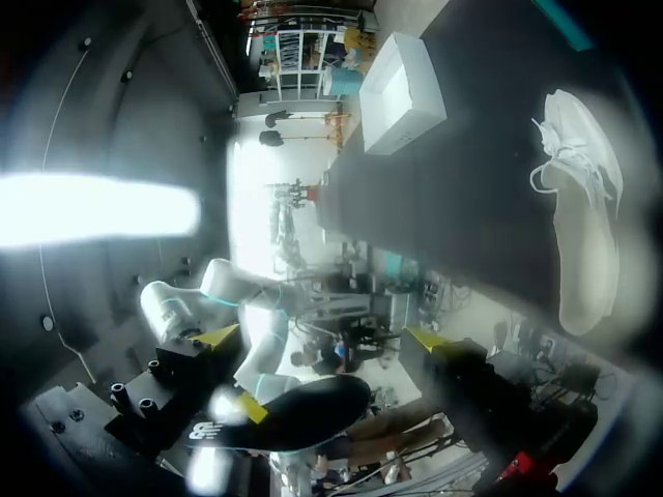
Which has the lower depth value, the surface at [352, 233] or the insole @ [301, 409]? insole @ [301, 409]
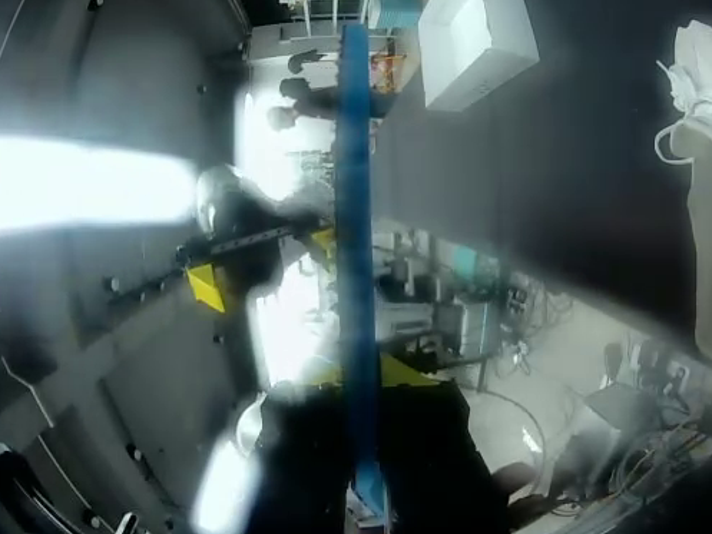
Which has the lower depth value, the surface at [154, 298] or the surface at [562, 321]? surface at [562, 321]
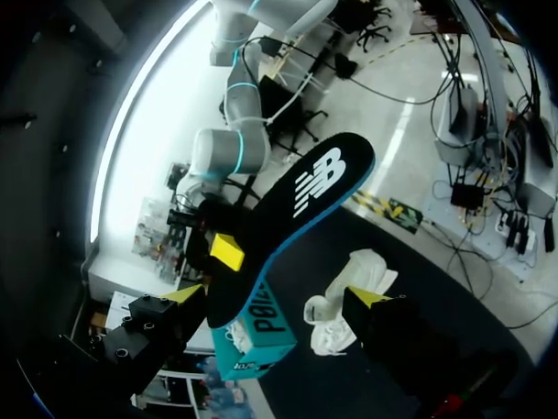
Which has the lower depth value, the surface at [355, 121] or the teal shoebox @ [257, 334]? teal shoebox @ [257, 334]
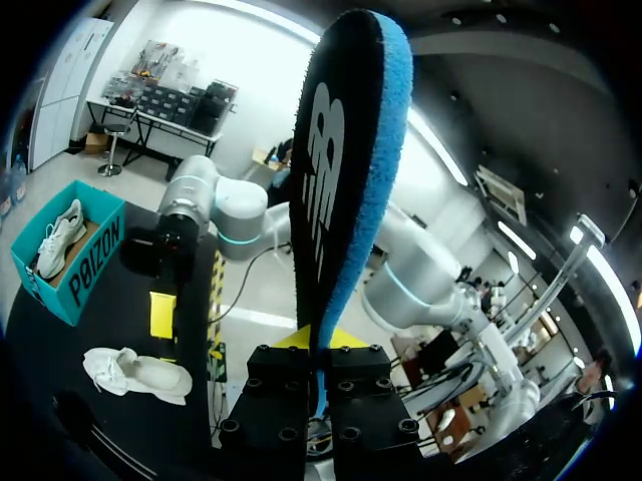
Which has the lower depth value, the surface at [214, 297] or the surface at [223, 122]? surface at [214, 297]
